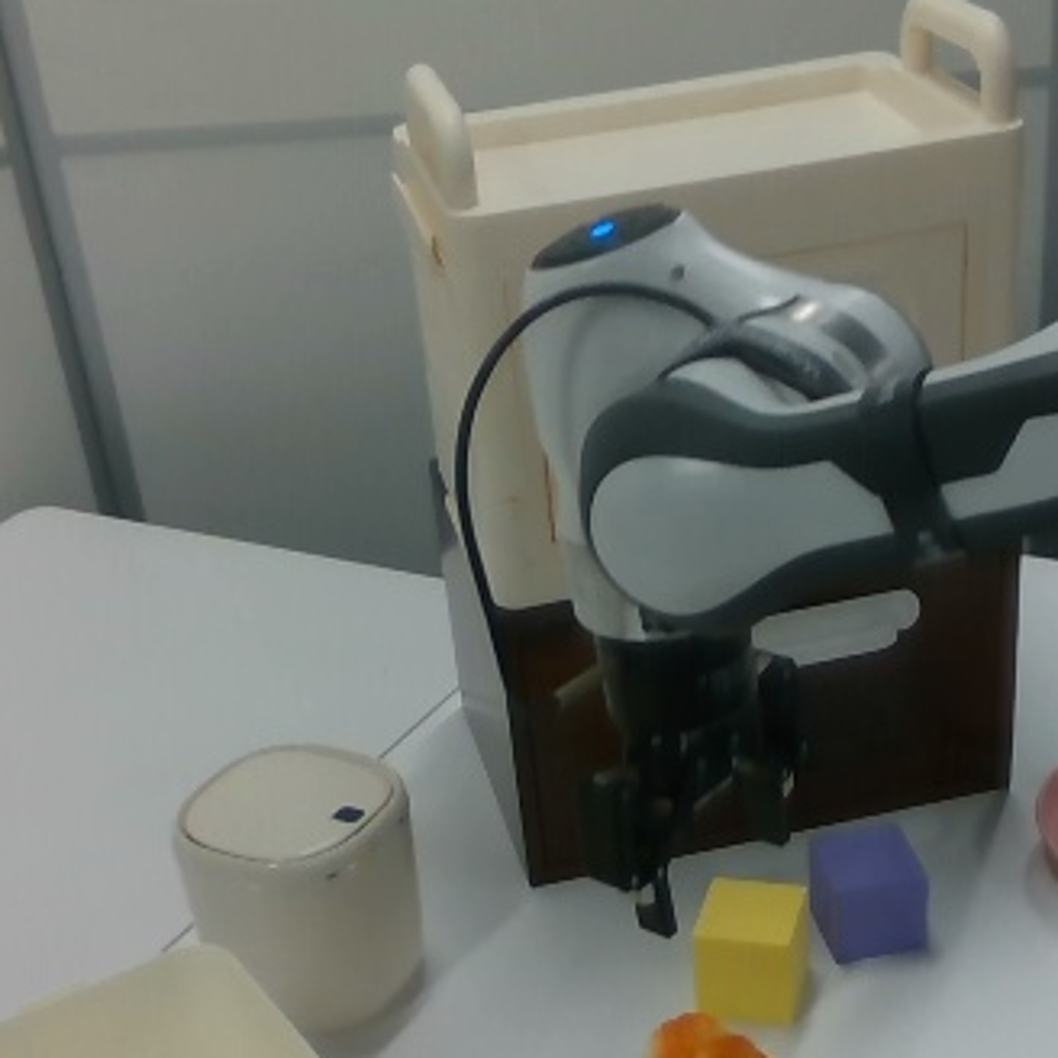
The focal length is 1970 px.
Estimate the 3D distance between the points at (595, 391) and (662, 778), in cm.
20.3
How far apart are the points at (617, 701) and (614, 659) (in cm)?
2.4
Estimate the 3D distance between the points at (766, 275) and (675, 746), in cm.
23.7
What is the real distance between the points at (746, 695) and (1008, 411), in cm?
28.9
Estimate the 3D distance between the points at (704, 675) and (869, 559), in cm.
20.2
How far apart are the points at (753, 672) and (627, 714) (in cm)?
6.3
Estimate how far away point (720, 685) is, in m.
0.923
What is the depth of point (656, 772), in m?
0.945
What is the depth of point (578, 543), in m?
0.889
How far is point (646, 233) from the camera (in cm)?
82.6
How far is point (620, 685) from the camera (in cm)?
93.2
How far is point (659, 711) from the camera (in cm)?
92.7
